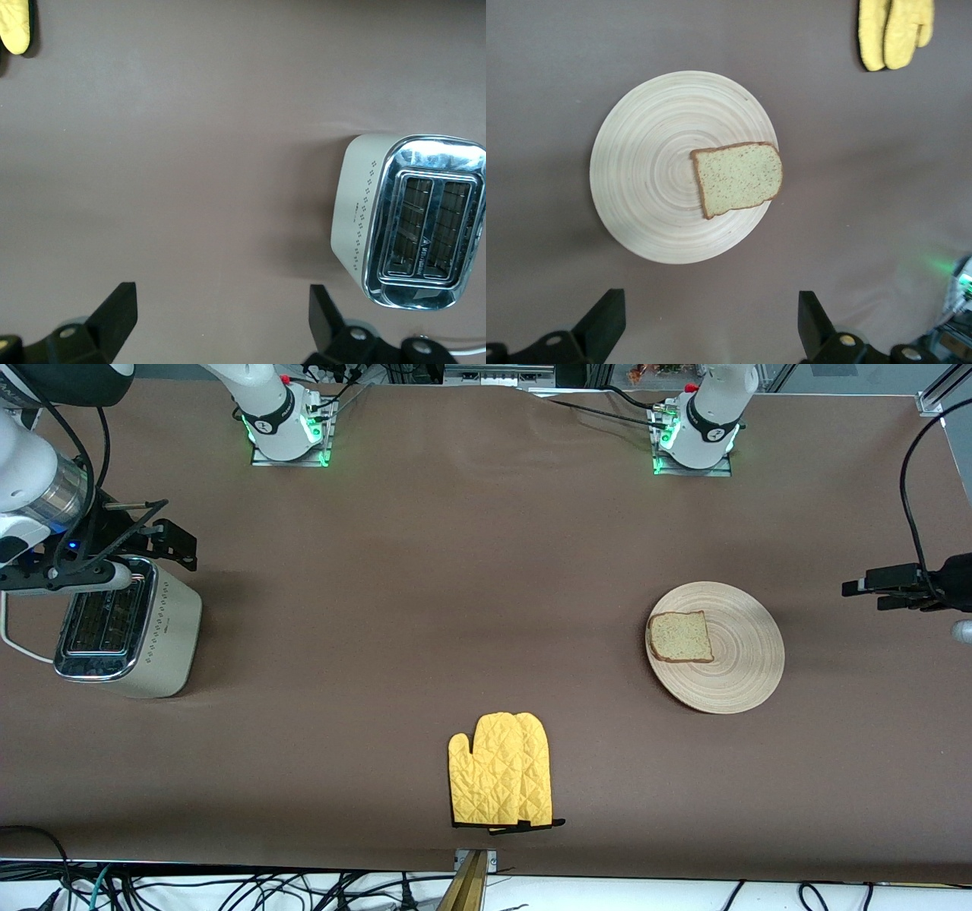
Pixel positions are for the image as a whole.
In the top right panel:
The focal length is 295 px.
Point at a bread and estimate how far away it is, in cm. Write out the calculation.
Location: (737, 179)
Endpoints: (698, 186), (782, 166)
Span in the image = sqrt((782 - 698)^2 + (186 - 166)^2) = 86 px
Physical span: about 14.3 cm
Depth = focal length * physical span / span in the image = 295 * 14.3 / 86 = 49.1 cm
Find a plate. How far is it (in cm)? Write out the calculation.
Location: (649, 174)
Endpoints: (668, 263), (695, 70)
Span in the image = sqrt((695 - 668)^2 + (263 - 70)^2) = 195 px
Physical span: about 29.7 cm
Depth = focal length * physical span / span in the image = 295 * 29.7 / 195 = 44.9 cm
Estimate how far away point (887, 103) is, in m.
0.644
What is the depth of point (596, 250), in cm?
44.7
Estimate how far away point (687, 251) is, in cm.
48.7
